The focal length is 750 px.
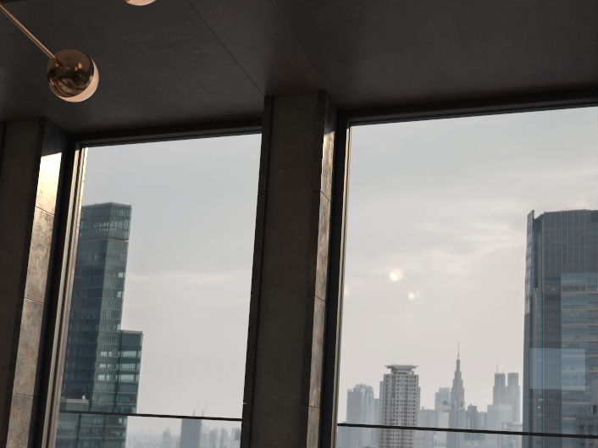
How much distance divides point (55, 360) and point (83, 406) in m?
0.38

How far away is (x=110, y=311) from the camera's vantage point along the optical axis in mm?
4801

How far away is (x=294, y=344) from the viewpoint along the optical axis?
406 cm

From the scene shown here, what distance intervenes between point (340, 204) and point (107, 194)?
1632 mm

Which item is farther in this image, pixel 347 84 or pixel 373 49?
pixel 347 84

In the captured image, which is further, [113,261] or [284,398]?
[113,261]

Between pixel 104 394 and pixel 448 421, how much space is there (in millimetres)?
2156

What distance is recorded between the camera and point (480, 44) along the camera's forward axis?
385 cm

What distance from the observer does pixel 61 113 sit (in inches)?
195

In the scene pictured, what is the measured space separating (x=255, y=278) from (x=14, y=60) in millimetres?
1798

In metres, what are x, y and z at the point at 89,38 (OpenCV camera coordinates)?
(-1.09, -0.95, 4.03)

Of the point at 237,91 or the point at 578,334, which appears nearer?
the point at 578,334

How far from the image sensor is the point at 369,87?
4.36m

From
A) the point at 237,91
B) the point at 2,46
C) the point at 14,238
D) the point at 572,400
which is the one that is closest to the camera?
the point at 572,400

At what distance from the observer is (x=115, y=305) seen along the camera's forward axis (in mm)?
4802

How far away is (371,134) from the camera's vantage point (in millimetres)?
4574

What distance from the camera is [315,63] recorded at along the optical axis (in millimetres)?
4140

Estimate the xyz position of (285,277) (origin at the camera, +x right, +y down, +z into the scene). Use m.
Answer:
(-0.07, 0.30, 4.19)

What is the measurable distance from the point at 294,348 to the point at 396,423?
70 cm

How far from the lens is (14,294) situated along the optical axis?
4.75 metres

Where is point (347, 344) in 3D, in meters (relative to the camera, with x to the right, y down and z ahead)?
(0.28, 0.69, 4.24)

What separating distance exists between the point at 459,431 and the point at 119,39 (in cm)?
272

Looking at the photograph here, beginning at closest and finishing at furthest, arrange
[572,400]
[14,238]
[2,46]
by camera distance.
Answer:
[572,400], [2,46], [14,238]
